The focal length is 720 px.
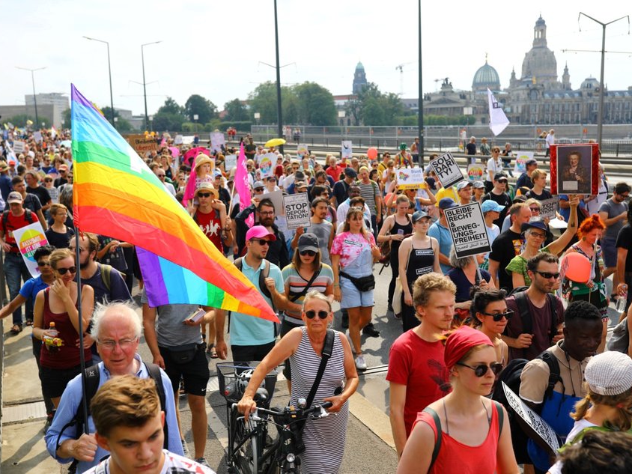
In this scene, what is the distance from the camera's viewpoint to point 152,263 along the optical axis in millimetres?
4521

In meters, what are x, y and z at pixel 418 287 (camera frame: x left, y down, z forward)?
(-0.61, 0.31, 4.33)

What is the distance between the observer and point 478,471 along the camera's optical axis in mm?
3064

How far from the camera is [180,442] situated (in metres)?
3.48

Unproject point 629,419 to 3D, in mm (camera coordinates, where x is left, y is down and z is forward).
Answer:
(-1365, 796, 3153)

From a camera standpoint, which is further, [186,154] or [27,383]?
[186,154]

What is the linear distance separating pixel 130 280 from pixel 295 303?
18.2 feet

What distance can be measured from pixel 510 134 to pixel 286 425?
6992cm

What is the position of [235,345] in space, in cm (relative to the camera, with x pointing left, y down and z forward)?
(68, 92, 609)

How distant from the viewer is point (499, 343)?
4.67 m

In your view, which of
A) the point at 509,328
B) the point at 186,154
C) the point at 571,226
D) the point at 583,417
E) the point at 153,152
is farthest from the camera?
the point at 153,152

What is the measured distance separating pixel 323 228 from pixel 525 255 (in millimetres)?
3245

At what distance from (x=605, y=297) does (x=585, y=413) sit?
3754 mm

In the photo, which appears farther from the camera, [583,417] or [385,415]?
[385,415]

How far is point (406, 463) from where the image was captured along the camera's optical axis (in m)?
3.05

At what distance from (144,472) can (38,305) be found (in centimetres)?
302

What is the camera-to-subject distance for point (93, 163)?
3.82 metres

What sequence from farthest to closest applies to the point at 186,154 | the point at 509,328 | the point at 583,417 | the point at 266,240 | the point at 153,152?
the point at 153,152 → the point at 186,154 → the point at 266,240 → the point at 509,328 → the point at 583,417

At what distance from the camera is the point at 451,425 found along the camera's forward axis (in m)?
3.06

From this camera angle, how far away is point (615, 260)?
1002 centimetres

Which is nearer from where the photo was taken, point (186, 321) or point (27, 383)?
point (186, 321)

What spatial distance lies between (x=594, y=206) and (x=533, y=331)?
7438 millimetres

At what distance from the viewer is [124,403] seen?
100 inches
